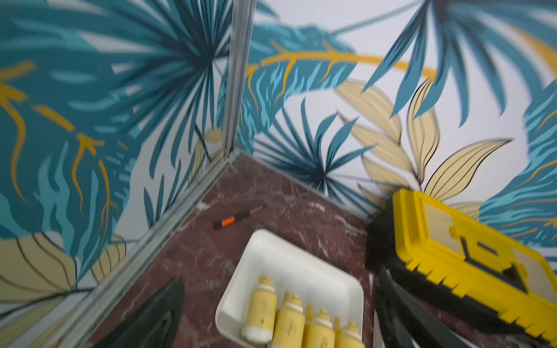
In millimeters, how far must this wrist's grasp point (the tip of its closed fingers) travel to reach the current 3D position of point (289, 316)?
278

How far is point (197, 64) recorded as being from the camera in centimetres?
37.0

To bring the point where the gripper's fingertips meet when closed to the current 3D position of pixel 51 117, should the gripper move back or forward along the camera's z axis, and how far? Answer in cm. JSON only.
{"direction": "forward", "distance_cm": 10.4}

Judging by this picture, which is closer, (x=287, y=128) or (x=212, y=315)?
(x=212, y=315)

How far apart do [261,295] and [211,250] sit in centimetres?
15.9

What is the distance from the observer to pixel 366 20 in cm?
36.5

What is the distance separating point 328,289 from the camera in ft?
1.46

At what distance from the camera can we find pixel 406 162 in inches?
19.12

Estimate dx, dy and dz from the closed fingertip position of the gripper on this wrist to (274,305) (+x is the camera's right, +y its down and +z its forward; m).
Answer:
(-0.006, 0.156, 0.230)

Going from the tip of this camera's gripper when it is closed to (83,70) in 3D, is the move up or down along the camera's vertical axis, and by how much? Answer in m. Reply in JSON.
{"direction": "up", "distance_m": 0.154}

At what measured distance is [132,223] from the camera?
1.288ft

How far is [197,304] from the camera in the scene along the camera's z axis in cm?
36.3

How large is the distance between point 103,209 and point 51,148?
0.433 feet

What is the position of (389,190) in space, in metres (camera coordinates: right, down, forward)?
(0.312, 0.044, 0.547)

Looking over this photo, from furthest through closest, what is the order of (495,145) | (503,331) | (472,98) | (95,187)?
(503,331), (495,145), (472,98), (95,187)

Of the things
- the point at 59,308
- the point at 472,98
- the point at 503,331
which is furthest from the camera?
the point at 503,331

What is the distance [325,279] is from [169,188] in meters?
0.42

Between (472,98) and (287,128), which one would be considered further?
(287,128)

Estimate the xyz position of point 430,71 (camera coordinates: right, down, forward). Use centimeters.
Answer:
(29.3, -18.4, 37.5)

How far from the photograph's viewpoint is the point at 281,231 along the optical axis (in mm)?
498

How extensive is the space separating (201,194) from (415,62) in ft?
1.78

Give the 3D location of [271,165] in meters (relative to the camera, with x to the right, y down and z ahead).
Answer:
(-0.021, -0.025, 0.650)

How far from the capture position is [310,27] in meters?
0.40

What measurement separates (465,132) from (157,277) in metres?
0.68

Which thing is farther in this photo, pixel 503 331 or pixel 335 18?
pixel 503 331

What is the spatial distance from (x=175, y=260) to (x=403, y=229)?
473 millimetres

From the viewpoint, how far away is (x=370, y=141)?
0.49 meters
